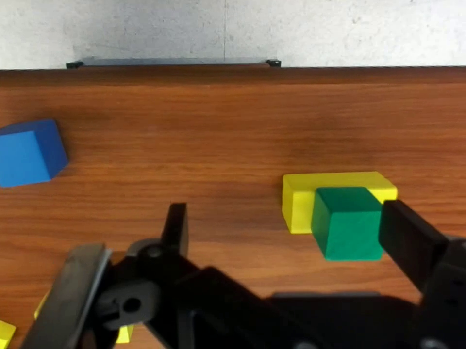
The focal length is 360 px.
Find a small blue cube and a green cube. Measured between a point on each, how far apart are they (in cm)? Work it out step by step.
Small blue cube: pixel (25, 150), depth ≈ 19.7 cm
Green cube: pixel (347, 207), depth ≈ 18.5 cm
Gap in the image plane ≈ 17.6 cm
Depth gap = 19.7 - 18.5 = 1.2 cm
Distance = √(gap in the image plane² + depth gap²) = √(17.6² + 1.2²) = 17.6 cm
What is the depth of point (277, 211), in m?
0.243
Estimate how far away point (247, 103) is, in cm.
21.6
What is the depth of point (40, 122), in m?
0.211
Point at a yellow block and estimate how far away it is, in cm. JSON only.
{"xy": [301, 184], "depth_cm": 21.9}
